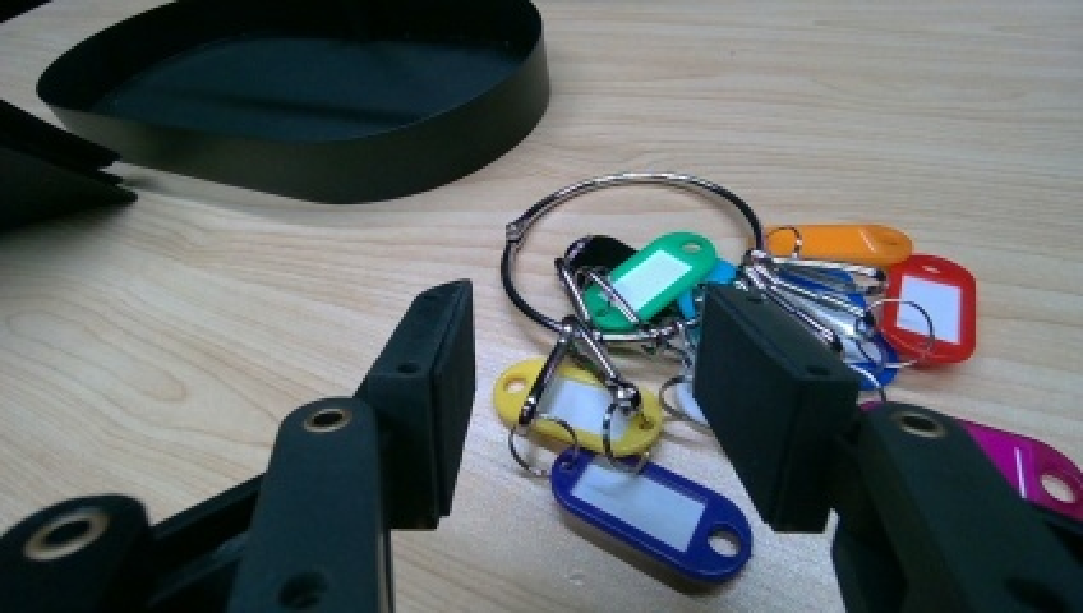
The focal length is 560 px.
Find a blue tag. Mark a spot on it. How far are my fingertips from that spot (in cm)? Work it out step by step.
Where the fingertips would meet: pixel (584, 338), depth ≈ 11.2 cm
Blue tag: pixel (647, 507), depth ≈ 12.8 cm
Forward = object depth − fingertip depth = 12.8 − 11.2 = 1.6 cm
Right of the fingertips ≈ 1.6 cm
Down from the fingertips ≈ 4.0 cm
Distance = √(forward² + right² + down²) = √(1.6² + 1.6² + 4.0²) = 4.6 cm
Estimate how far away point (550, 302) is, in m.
0.179
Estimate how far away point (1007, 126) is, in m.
0.209
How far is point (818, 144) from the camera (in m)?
0.217
